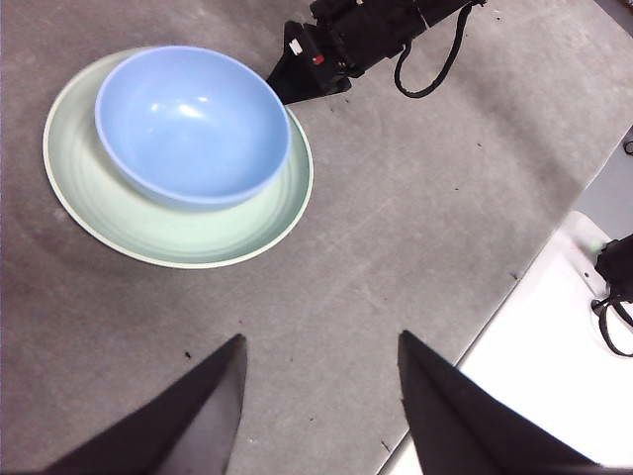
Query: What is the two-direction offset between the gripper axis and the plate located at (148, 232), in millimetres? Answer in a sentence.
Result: Aligning the claw with the plate located at (148, 232) in gripper coordinates takes 130 mm left and 41 mm down.
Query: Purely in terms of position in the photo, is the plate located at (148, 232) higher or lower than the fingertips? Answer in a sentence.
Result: The plate located at (148, 232) is higher in the photo.
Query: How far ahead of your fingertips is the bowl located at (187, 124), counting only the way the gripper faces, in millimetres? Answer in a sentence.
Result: The gripper's remaining advance to be level with the bowl located at (187, 124) is 288 mm.
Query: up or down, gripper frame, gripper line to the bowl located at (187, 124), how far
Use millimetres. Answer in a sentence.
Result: Measured in the wrist cam image, the bowl located at (187, 124)'s vertical distance from the end effector's aim line is 28 mm up.
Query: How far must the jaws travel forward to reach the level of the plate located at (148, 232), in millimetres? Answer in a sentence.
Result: Counting only the direction the gripper points, the plate located at (148, 232) is ahead of the jaw tips by 207 mm.
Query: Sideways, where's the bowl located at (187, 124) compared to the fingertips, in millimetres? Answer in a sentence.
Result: Compared with the fingertips, the bowl located at (187, 124) sits off to the side by 117 mm left.
